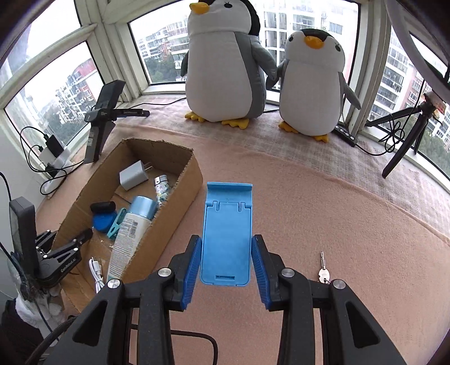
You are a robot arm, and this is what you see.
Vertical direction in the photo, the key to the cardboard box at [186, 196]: up.
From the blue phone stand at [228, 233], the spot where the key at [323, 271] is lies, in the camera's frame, 12 centimeters right, 7 centimeters down and 6 centimeters forward.
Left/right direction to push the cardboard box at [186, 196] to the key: right.
